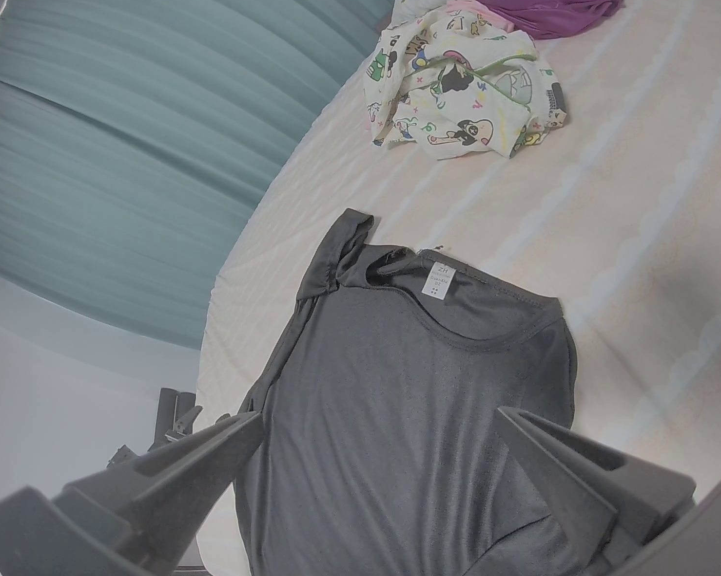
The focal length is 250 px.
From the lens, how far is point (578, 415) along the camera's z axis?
11.5 cm

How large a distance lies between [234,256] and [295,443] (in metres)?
1.073

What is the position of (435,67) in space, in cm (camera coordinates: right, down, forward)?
(9.4, -28.7, 25.5)

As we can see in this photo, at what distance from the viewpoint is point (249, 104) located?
1.126 metres

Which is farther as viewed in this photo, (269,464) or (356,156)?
(356,156)

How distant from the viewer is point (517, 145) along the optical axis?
201 millimetres

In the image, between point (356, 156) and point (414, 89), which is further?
point (356, 156)

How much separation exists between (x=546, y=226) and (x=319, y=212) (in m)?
0.434

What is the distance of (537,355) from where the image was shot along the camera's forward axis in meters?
0.142

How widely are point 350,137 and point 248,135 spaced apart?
1.045 m

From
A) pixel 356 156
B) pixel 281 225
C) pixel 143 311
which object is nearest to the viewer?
pixel 356 156

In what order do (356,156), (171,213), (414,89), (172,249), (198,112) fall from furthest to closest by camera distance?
1. (172,249)
2. (171,213)
3. (198,112)
4. (356,156)
5. (414,89)

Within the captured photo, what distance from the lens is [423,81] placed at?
0.278 meters

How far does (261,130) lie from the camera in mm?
1242

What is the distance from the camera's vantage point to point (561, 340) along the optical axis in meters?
0.132

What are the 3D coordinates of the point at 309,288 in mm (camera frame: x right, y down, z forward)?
(-74, 2, 367)

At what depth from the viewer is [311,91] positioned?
116.7 centimetres

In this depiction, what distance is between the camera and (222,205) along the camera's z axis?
4.835ft

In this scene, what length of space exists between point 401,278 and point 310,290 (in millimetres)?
154

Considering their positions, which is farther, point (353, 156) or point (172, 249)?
point (172, 249)

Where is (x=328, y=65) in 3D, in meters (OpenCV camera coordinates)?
(-0.182, -1.198, 1.089)

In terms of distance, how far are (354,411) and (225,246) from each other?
1.770 m

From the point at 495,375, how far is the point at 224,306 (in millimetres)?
1017
